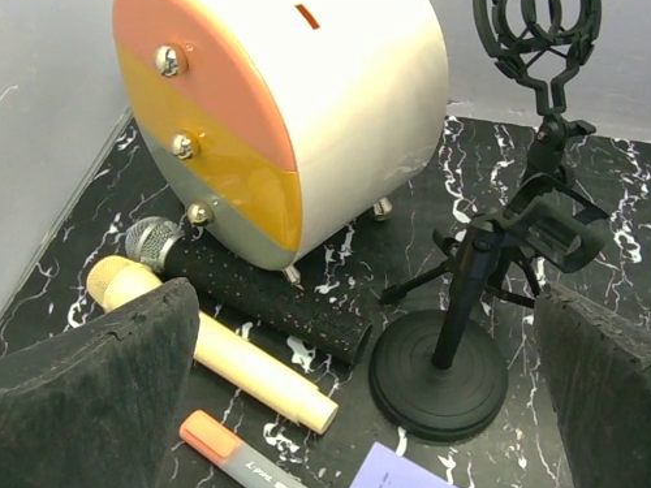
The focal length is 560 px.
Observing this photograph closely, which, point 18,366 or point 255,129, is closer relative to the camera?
point 18,366

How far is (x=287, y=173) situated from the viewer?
36.9 centimetres

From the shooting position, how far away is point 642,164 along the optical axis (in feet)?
2.083

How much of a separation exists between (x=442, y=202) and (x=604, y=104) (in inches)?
10.32

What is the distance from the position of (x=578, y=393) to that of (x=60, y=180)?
1.912 feet

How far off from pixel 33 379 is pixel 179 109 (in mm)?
373

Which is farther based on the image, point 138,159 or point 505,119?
point 505,119

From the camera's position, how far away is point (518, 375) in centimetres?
46.3

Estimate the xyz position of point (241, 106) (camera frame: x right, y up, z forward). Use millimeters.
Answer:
(-53, 88, 363)

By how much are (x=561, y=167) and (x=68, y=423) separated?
0.379m

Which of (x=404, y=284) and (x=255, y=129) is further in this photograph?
(x=404, y=284)

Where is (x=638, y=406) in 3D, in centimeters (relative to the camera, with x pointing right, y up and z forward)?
(5.1, -2.7, 8.8)

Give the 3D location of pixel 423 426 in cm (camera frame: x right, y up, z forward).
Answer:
(7.4, -13.7, 42.2)

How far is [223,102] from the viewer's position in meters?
0.377

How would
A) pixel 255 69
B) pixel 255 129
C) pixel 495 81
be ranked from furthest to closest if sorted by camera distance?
pixel 495 81
pixel 255 129
pixel 255 69

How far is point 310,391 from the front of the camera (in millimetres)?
427

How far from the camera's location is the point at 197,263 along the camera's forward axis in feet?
1.604

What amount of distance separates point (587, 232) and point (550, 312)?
167 millimetres

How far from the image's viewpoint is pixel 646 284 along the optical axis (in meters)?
0.521

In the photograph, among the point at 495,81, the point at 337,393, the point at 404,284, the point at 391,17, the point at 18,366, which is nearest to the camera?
the point at 18,366

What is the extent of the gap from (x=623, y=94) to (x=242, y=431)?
57.1cm

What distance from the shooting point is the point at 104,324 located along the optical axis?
11.1 centimetres

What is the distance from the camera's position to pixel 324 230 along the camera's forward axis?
0.436 meters
